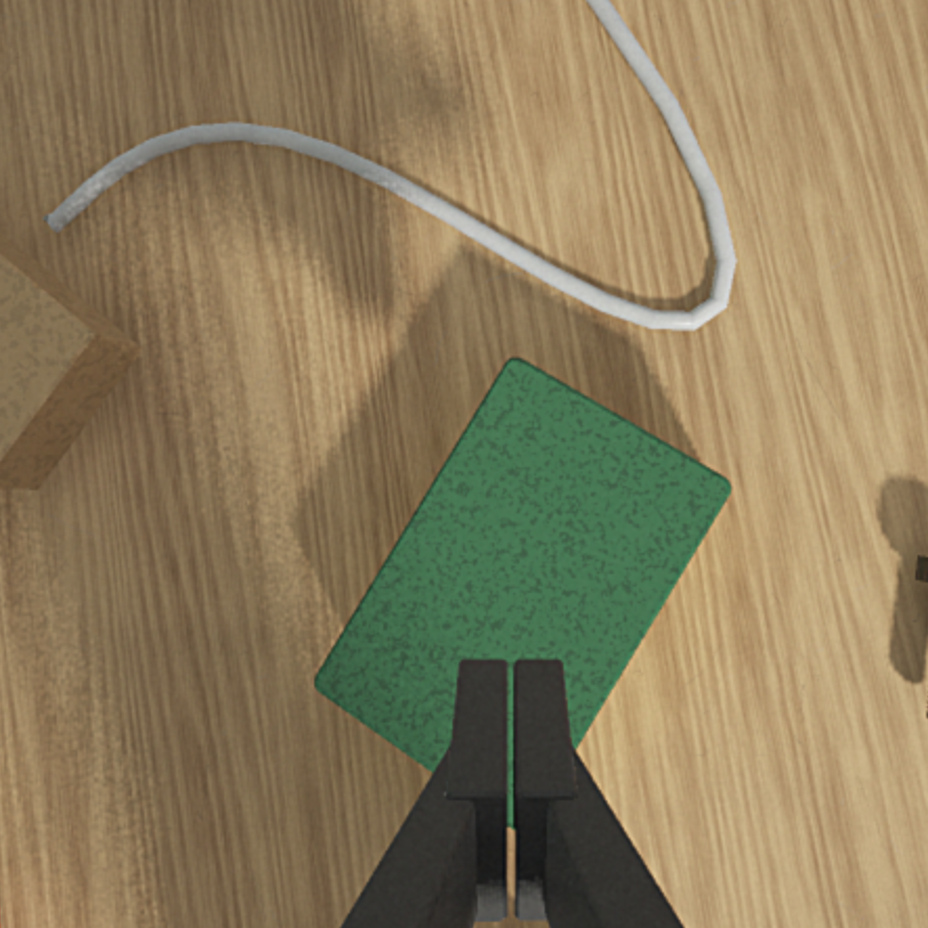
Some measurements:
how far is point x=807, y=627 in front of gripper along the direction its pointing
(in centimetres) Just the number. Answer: 6.9
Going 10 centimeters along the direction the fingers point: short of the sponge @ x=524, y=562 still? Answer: Nope.
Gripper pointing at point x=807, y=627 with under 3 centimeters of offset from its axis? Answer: Nope.
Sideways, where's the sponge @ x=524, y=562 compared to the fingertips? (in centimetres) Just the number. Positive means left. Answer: -0.3
